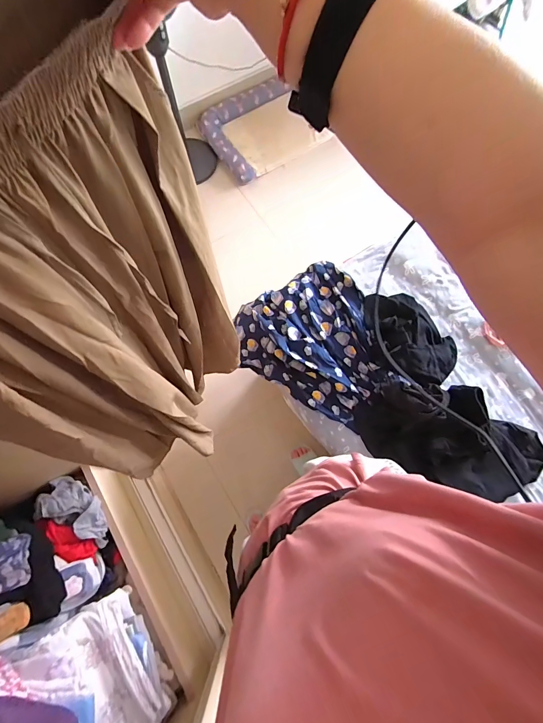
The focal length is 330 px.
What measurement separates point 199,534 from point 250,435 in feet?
1.330

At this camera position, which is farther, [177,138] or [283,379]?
[283,379]

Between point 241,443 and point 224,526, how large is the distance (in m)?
0.308

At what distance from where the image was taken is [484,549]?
0.192 meters

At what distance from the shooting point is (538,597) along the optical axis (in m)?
0.159

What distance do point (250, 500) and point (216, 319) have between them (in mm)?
904

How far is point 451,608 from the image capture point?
0.572 feet

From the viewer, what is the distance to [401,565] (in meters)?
0.206

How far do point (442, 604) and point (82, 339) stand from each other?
0.360 meters

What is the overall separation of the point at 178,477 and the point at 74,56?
50.11 inches

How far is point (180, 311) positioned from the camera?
1.703 feet

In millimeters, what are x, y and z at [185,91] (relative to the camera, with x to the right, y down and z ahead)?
(-423, -1339, 1648)

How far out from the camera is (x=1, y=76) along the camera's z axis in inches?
8.27

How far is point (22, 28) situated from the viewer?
0.205 m

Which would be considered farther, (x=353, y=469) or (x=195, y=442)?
(x=195, y=442)

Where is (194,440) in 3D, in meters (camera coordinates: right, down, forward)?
(-0.175, 0.180, 0.754)

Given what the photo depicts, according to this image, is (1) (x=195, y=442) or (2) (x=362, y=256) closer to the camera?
(1) (x=195, y=442)

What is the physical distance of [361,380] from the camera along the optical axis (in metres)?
0.905

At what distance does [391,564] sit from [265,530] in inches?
9.52

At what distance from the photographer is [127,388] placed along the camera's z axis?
1.444 ft

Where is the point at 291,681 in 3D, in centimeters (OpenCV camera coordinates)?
(1.3, 19.9, 20.7)

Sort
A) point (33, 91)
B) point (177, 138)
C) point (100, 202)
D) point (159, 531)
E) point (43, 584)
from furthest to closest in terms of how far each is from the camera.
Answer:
point (159, 531)
point (43, 584)
point (177, 138)
point (100, 202)
point (33, 91)

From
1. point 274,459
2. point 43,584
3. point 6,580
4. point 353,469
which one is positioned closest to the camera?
point 353,469
